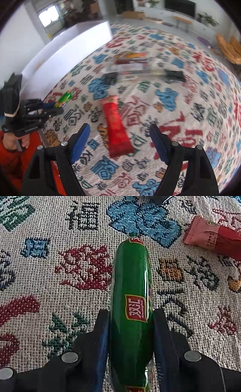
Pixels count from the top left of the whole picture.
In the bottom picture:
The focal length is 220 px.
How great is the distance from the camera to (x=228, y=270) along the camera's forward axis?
0.194m

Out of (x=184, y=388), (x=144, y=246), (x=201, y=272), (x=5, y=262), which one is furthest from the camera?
(x=201, y=272)

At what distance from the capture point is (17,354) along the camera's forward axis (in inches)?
5.29

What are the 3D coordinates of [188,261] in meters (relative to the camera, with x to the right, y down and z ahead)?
(0.062, -0.029, 0.191)

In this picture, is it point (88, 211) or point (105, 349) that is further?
point (88, 211)

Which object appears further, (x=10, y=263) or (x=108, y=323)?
(x=10, y=263)

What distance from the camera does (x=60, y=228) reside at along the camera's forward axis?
0.597ft

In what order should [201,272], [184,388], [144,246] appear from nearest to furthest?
1. [184,388]
2. [144,246]
3. [201,272]

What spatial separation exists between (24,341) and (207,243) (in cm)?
17.8

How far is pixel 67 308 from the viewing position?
0.155 metres

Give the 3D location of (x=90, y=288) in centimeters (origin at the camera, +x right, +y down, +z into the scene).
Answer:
(-2.3, -0.4, 16.5)

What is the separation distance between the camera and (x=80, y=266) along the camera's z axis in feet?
0.563

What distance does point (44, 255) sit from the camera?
0.170 m

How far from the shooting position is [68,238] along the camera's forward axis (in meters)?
0.180

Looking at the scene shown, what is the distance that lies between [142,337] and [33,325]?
0.264 ft

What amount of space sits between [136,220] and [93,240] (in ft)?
0.164

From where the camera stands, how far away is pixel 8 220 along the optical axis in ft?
0.580

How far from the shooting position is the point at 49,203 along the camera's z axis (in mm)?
192

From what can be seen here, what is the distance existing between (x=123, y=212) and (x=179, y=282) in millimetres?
89

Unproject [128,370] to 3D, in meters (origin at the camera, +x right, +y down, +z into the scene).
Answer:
(0.004, 0.038, 0.104)

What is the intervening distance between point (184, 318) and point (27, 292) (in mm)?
124

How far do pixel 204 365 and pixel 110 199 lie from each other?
0.188 metres

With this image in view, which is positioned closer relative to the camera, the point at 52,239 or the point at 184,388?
the point at 184,388
